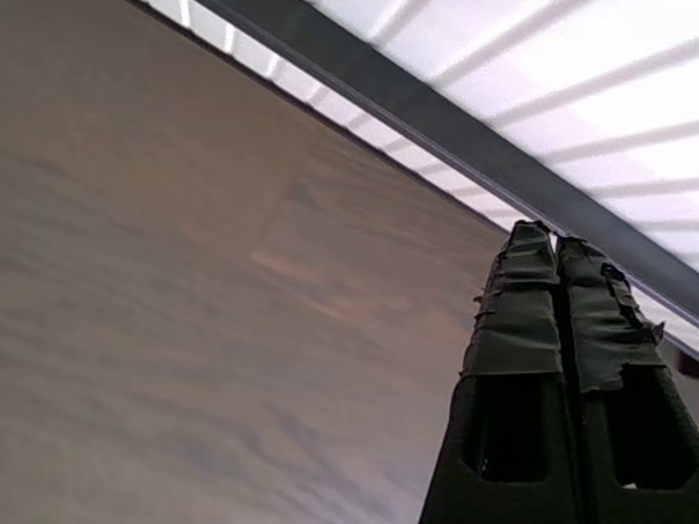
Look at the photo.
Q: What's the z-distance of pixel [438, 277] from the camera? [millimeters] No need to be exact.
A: 515 mm
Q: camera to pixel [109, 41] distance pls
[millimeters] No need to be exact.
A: 471 mm
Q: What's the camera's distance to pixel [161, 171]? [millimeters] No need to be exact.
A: 480 mm
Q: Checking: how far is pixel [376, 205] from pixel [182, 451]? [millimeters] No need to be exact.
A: 203 mm
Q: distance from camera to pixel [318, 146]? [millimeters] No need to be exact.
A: 495 mm
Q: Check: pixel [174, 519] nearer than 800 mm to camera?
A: yes
